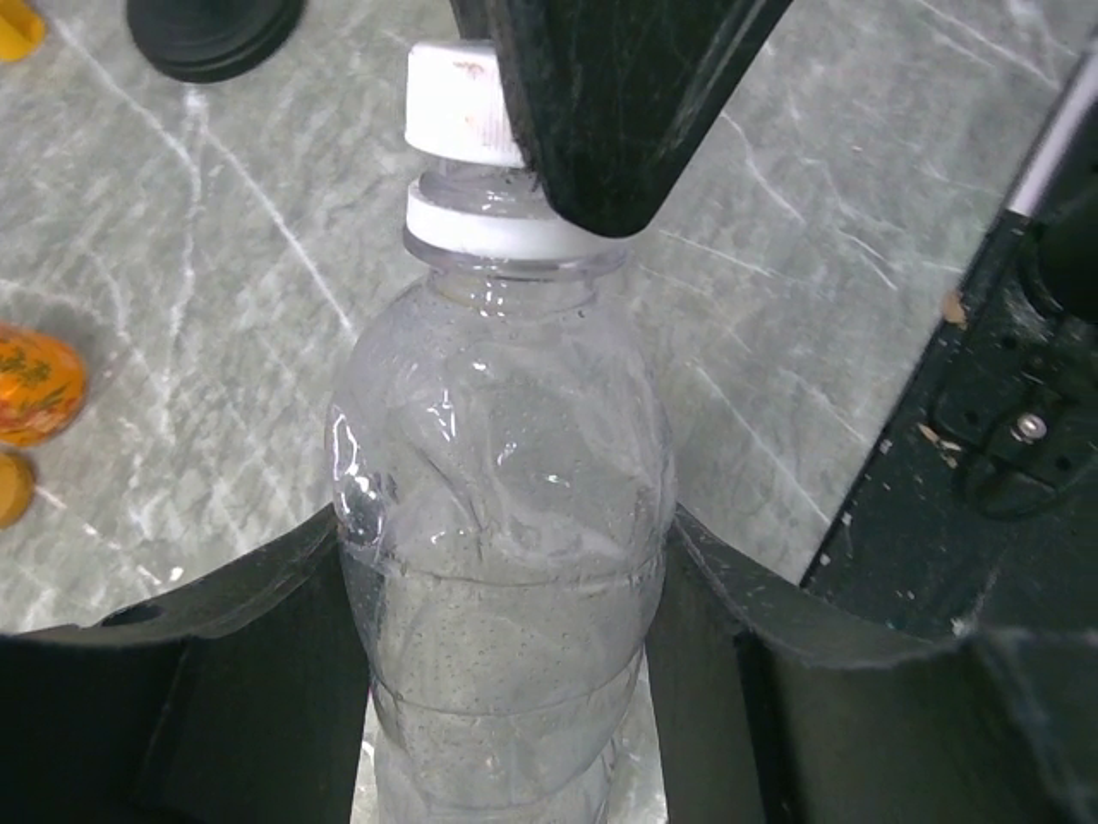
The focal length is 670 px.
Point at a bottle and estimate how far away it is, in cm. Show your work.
Position in the image: (43, 378)
Edges: (42, 335), (42, 440)
Apparent span = 440 - 335 = 105 px
Physical span ≈ 5.5 cm
Depth = focal length · physical span / apparent span = 670 · 5.5 / 105 = 35.1 cm
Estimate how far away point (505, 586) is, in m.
0.093
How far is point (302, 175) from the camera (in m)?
0.384
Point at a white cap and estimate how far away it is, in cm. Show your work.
Position in the image: (455, 119)
Edges: (464, 42), (464, 160)
Apparent span = 160 - 42 = 118 px
Physical span ≈ 1.3 cm
Depth = focal length · physical span / apparent span = 670 · 1.3 / 118 = 7.4 cm
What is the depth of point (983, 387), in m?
0.297
